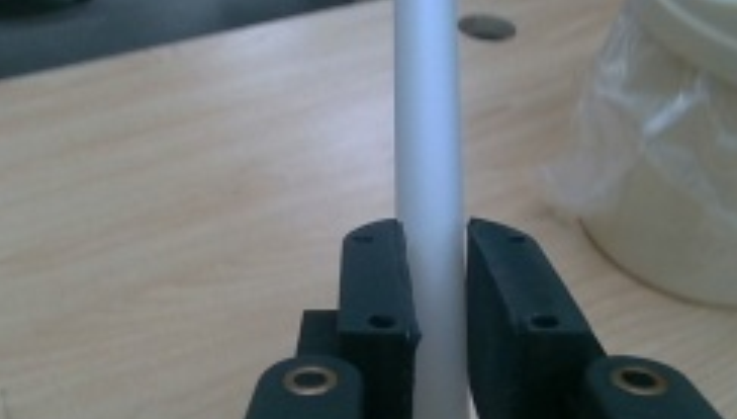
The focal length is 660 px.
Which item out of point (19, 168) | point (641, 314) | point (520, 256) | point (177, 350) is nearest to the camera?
point (520, 256)

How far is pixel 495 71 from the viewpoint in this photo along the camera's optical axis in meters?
0.50

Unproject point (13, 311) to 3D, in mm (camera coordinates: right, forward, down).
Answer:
(-166, 304, 48)

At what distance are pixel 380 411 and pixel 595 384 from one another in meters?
0.03

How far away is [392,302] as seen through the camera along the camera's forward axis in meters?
0.08

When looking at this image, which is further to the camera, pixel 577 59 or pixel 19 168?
pixel 577 59

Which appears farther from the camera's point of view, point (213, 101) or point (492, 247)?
point (213, 101)

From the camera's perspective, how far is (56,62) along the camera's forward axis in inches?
64.07

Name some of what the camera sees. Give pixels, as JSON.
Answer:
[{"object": "rod", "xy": [426, 104]}]

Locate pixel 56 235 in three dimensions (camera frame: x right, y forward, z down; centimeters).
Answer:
(-16.4, 34.3, 1.4)

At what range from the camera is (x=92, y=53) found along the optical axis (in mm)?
1668

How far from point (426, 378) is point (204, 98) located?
384 millimetres

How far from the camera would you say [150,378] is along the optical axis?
0.917 feet

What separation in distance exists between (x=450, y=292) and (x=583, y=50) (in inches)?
18.61

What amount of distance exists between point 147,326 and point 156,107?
18.7cm

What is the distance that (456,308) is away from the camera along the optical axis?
0.10 meters

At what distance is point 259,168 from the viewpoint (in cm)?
39.4

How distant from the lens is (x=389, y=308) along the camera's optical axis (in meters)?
0.08
